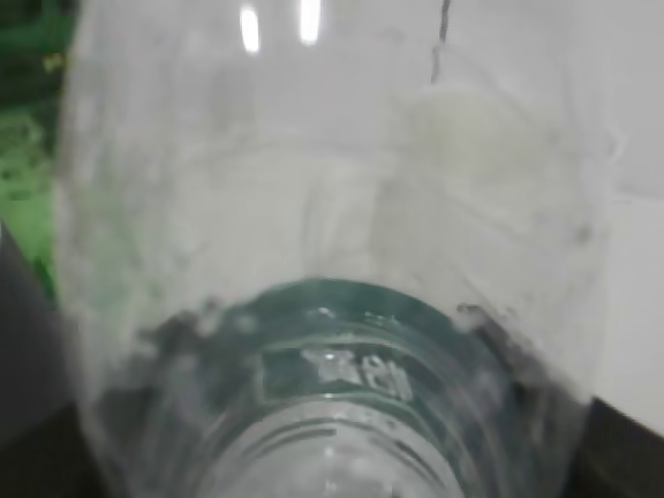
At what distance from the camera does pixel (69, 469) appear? 6.7 cm
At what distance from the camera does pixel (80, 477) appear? 6.6 cm
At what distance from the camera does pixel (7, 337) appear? 12.8 cm
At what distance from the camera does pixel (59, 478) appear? 6.5 cm
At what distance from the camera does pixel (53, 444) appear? 7.3 cm
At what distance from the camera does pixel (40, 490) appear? 6.3 cm
